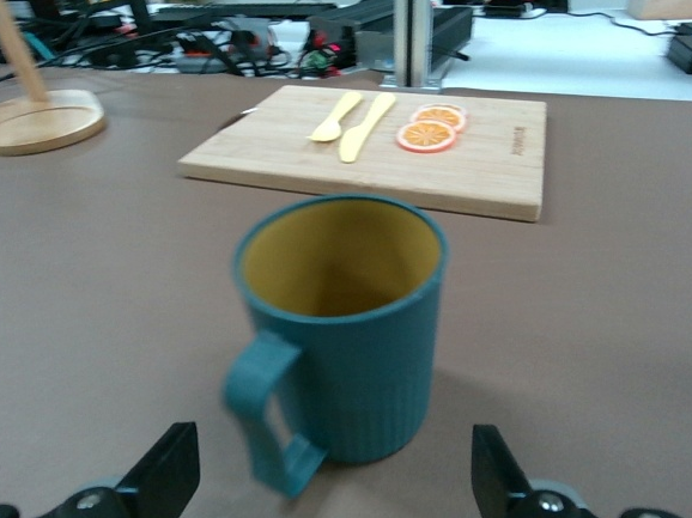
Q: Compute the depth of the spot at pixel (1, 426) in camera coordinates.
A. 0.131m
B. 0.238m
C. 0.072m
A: B
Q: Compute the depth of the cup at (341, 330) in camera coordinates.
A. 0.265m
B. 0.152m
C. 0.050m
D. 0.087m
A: B
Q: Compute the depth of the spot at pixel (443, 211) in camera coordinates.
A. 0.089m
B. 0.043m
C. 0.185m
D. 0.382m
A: D
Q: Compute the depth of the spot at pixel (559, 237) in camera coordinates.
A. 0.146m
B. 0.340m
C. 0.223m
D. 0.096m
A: B
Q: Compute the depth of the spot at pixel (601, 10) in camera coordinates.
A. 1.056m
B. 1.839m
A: A
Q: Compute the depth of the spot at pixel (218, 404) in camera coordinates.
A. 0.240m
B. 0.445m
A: A
